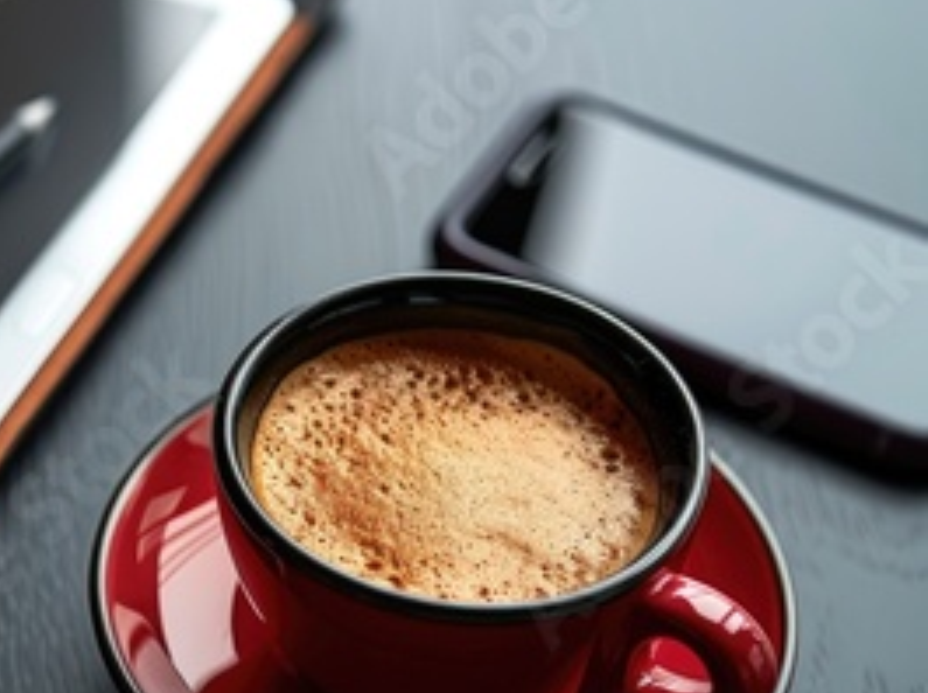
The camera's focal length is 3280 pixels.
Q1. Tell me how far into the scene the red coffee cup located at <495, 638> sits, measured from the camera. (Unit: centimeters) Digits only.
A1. 61.3

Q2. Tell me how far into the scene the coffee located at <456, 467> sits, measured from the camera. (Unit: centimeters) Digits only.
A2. 65.8

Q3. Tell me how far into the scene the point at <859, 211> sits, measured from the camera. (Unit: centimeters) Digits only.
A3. 76.8

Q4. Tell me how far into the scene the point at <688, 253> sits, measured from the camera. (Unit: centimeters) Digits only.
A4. 75.8

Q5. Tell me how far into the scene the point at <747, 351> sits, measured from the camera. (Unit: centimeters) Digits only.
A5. 73.5

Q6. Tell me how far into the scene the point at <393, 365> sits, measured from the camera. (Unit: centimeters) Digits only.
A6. 67.1

